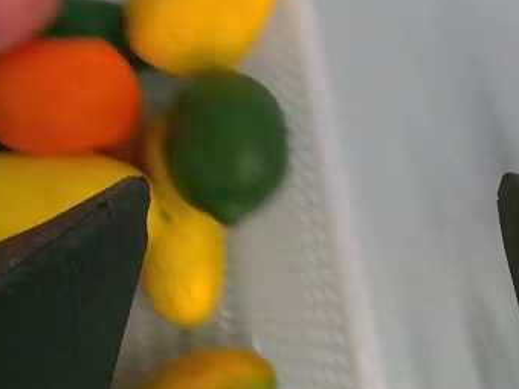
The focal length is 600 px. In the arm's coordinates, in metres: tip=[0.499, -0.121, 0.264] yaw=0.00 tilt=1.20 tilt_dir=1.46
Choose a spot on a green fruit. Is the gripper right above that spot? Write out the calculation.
Green fruit: pixel (226, 142)
Where the gripper would land: (231, 254)
Gap right in the image ≈ -0.012 m
Gap up in the image ≈ 0.048 m
Image right, in the arm's axes = (cos(yaw), sin(yaw)) = (cos(0.00), sin(0.00)) = (1.000, 0.000)
Image up, in the arm's axes = (-sin(yaw), cos(yaw)) = (0.000, 1.000)
Move = gap right × image right + gap up × image up = -0.012 × (1.000, 0.000) + 0.048 × (0.000, 1.000) = (-0.012, 0.048) m
Target = tip + move = (0.499, -0.121) + (-0.012, 0.048) = (0.487, -0.073) m
Distance to move = √((-0.012)² + 0.048²) = 0.049 m
Lined up (within 0.02 m)? 0.049 ≥ 0.02, so no
